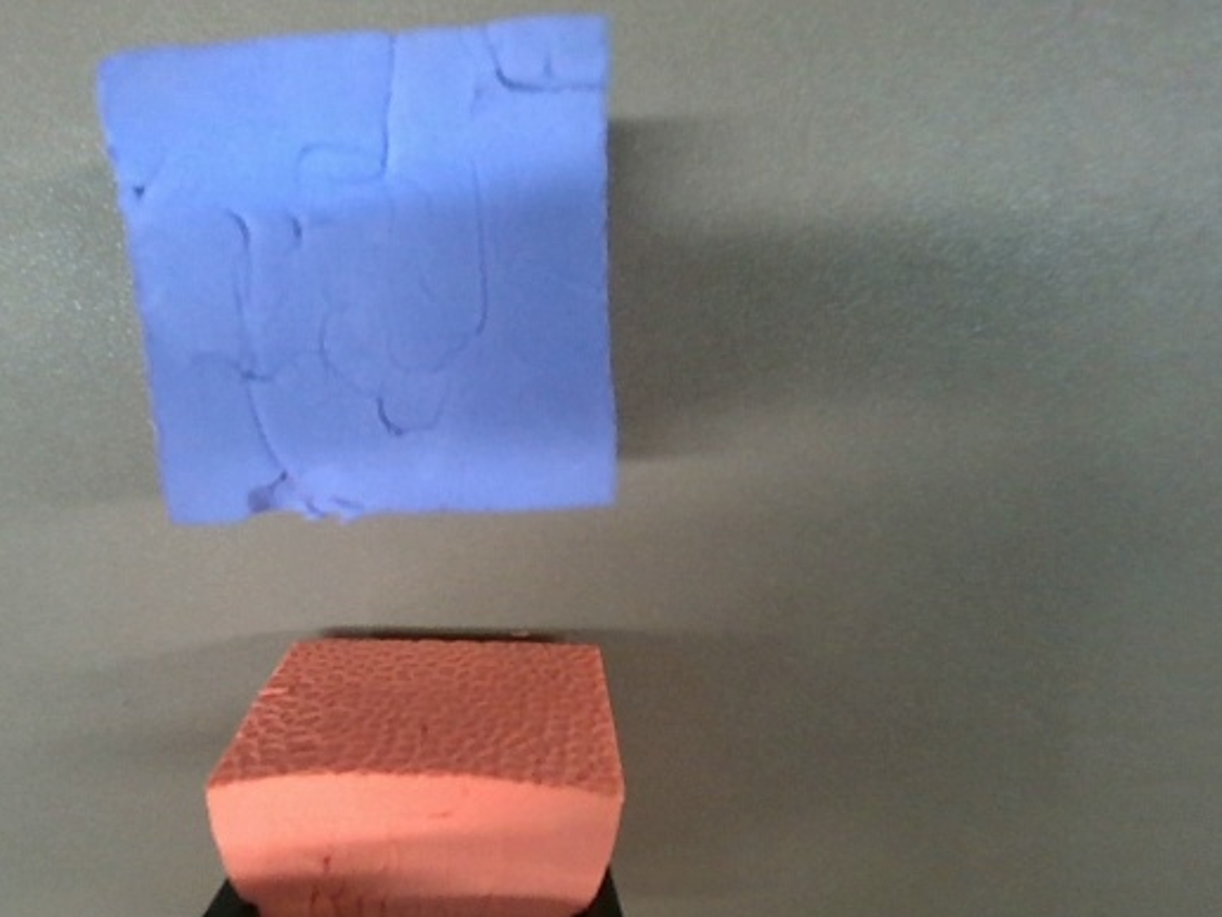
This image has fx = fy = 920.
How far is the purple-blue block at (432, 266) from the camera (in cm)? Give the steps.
Real size ≈ 5.9 cm
Endpoints: (135, 279), (605, 260)
Apparent size = √((605 - 135)² + (279 - 260)²) = 470 px
Distance from the camera = focal length × real size / apparent size = 920 × 5.9 / 470 = 11.5 cm
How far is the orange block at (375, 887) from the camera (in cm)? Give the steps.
Real size ≈ 5.4 cm
Endpoints: (237, 887), (596, 887)
Apparent size = 596 - 237 = 359 px
Distance from the camera = focal length × real size / apparent size = 920 × 5.4 / 359 = 13.8 cm
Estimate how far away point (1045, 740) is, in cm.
19.5
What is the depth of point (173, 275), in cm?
11.5
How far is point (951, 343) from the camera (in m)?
0.171
